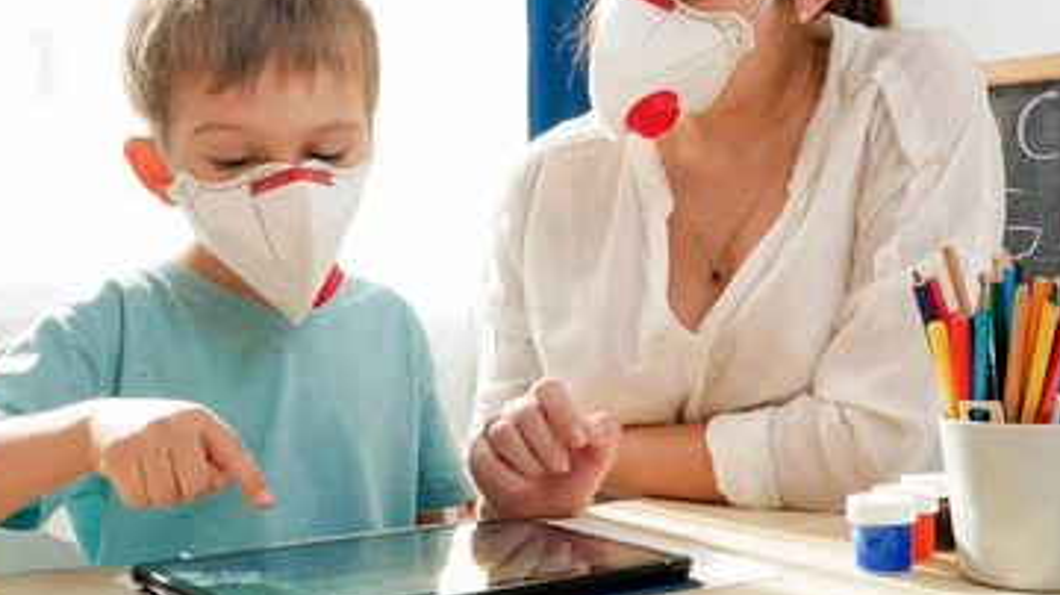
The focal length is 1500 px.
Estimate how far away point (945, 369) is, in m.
0.83
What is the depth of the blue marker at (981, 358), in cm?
81.6
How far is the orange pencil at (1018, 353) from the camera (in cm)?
80.7
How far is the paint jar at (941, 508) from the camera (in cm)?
89.6
